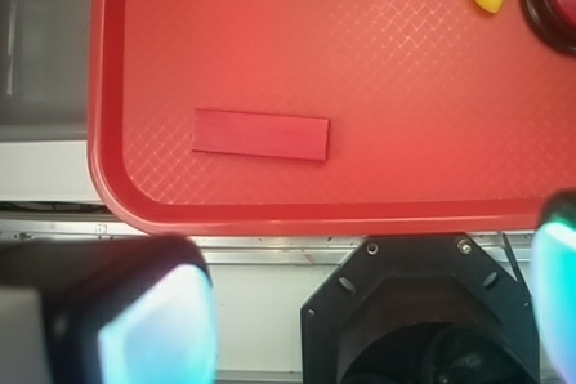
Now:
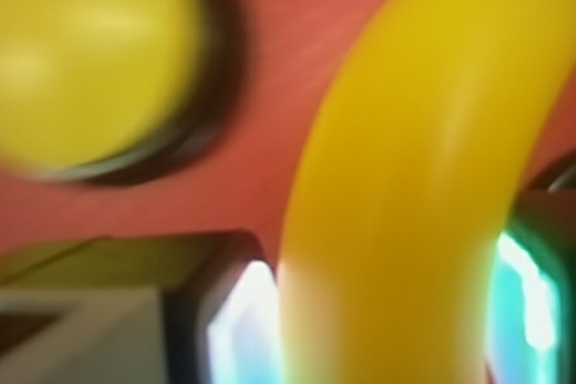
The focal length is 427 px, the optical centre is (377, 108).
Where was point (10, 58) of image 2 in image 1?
out of view
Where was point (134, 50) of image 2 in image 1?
out of view
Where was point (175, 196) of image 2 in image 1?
out of view
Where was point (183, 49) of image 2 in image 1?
out of view
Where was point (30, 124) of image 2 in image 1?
out of view
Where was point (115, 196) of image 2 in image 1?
out of view
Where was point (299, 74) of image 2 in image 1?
out of view
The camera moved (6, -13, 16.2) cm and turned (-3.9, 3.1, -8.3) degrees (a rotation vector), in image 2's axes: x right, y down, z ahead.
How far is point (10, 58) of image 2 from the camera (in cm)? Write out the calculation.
In image 1: out of view, so can't triangulate
Estimated depth: about 9.6 cm
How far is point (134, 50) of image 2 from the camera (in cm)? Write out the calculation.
In image 1: out of view, so can't triangulate
Estimated depth: about 10.0 cm
